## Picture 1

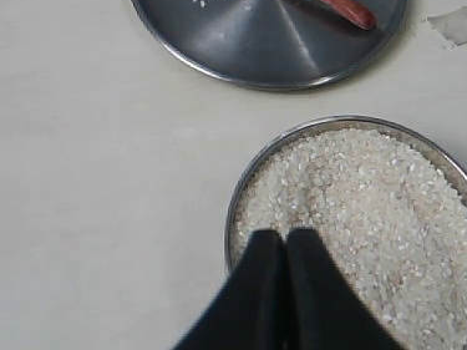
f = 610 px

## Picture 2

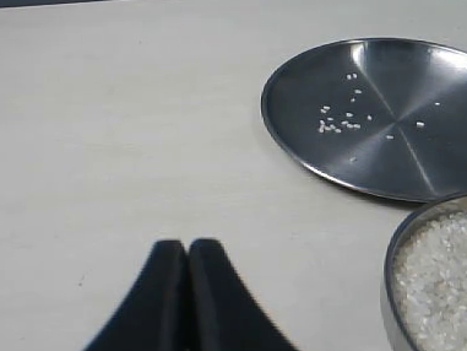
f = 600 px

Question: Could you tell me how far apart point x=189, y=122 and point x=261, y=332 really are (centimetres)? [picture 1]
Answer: 31.5

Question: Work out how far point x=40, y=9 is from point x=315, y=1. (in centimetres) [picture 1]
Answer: 19.0

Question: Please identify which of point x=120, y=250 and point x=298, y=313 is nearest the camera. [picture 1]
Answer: point x=298, y=313

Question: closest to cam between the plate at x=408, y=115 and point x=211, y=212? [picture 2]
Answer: point x=211, y=212

